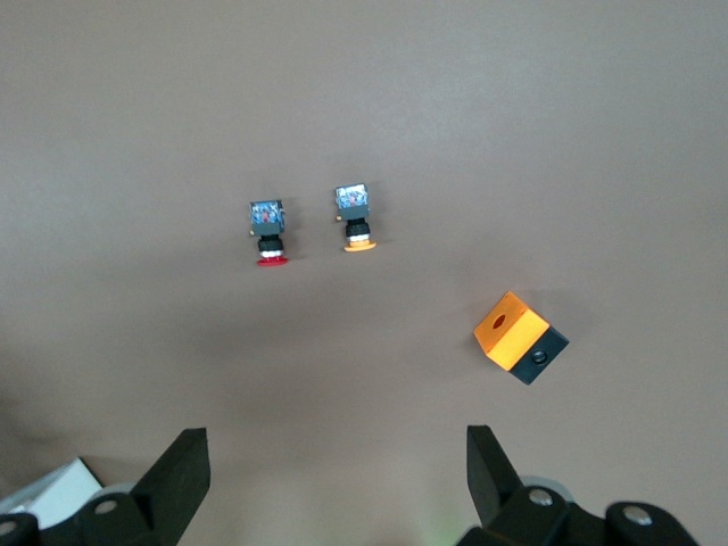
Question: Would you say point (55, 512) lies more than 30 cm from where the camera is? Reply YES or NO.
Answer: YES

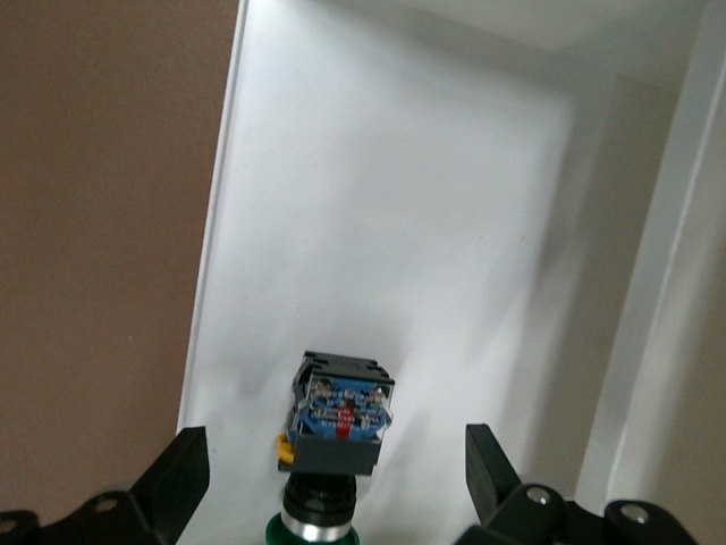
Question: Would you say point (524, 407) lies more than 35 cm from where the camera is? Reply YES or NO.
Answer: NO

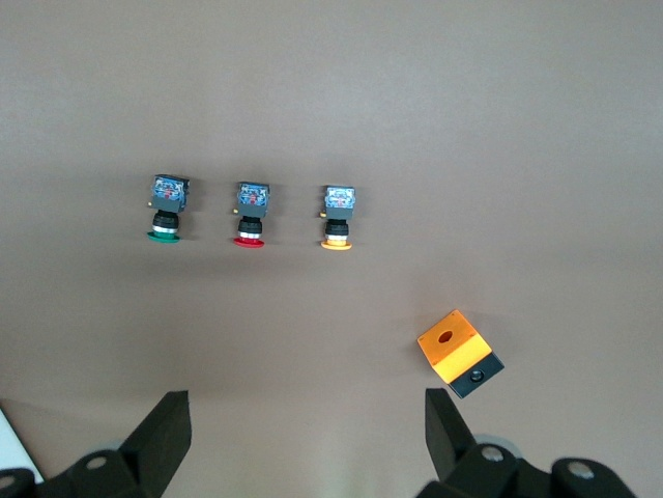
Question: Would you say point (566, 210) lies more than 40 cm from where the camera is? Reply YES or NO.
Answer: YES

